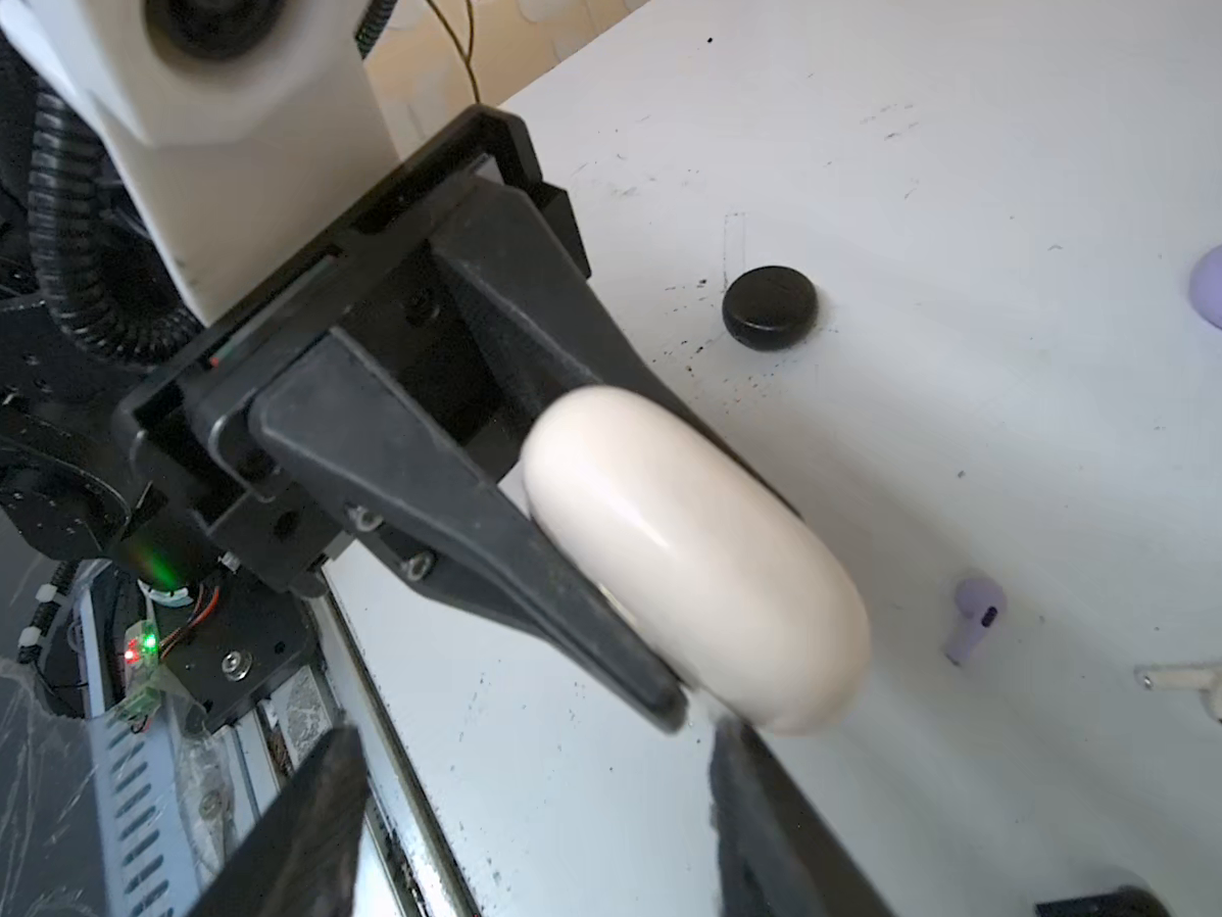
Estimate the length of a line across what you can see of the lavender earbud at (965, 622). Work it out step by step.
Actual size ≈ 3.2 cm
Endpoints: (946, 656), (991, 580)
Size in the image = √((991 - 946)² + (656 - 580)²) = 88 px
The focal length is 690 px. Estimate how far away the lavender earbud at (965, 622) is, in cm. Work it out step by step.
Depth = focal length · actual size / size in the image = 690 · 3.2 / 88 = 25.1 cm
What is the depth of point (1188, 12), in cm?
43.5
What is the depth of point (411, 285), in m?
0.13
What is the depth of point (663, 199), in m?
0.48
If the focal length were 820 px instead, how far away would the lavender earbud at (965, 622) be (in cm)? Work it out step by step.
Depth = focal length · actual size / size in the image = 820 · 3.2 / 88 = 29.8 cm
